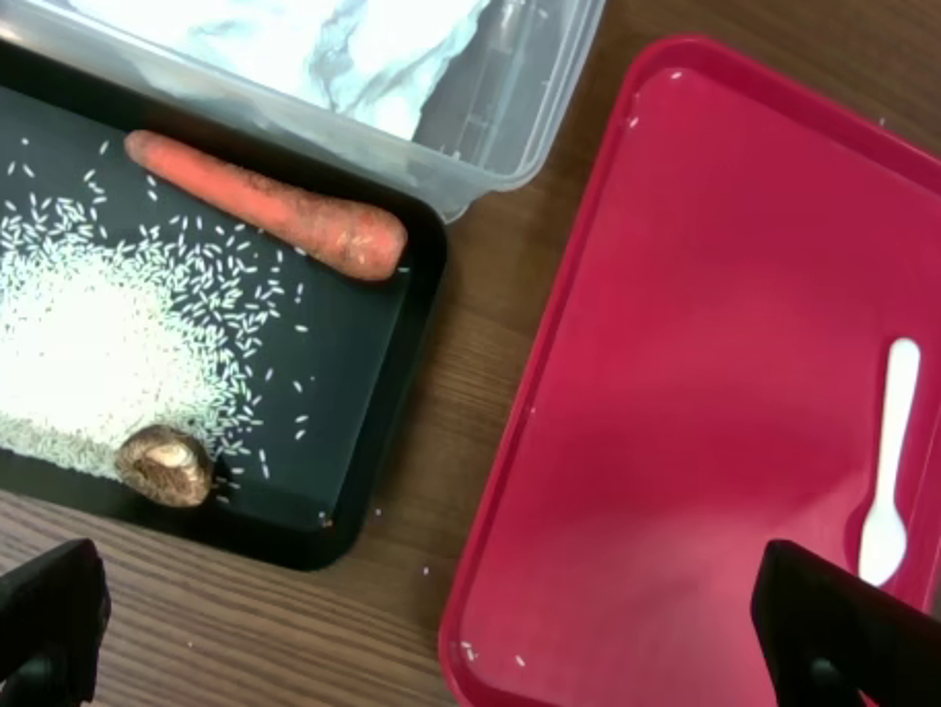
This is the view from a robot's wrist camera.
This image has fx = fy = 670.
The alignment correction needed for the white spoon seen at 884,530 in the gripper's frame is 281 millimetres right and 218 millimetres down.
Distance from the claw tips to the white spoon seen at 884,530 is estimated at 434 millimetres.
